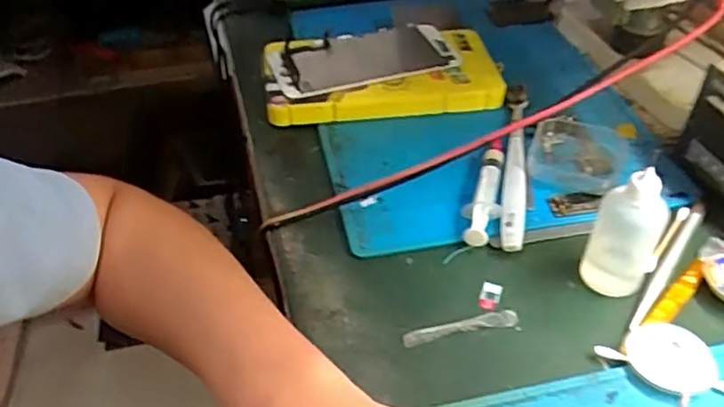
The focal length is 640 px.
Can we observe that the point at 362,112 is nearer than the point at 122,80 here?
Yes

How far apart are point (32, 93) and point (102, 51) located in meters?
0.131

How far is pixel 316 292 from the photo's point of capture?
0.388 metres

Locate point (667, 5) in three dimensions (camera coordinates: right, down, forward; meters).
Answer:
(0.233, -0.151, 0.488)

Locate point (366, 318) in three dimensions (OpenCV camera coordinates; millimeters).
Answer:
(2, 66, 369)

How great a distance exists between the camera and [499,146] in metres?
0.468

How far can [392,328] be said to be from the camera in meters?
0.365

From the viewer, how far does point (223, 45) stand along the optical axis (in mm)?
685

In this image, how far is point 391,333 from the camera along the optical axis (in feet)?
1.190

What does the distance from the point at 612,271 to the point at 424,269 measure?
0.113 meters

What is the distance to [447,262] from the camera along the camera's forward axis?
0.406 meters

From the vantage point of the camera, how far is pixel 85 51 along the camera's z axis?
99.7 cm

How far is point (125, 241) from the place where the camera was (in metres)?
0.369

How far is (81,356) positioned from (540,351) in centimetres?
111.0

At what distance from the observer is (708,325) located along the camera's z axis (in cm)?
36.3

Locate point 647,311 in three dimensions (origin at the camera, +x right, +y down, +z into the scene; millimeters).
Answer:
(164, 62, 368)

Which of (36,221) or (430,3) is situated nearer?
(36,221)

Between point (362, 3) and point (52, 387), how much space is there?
99.1cm

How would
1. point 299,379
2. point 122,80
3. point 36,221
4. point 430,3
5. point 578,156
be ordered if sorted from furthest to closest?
point 122,80, point 430,3, point 578,156, point 36,221, point 299,379

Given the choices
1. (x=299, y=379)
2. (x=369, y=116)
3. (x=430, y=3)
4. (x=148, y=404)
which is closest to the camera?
(x=299, y=379)

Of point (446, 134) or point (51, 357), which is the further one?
point (51, 357)

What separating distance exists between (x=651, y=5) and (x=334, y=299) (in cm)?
32.7

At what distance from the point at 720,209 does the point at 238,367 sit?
327mm
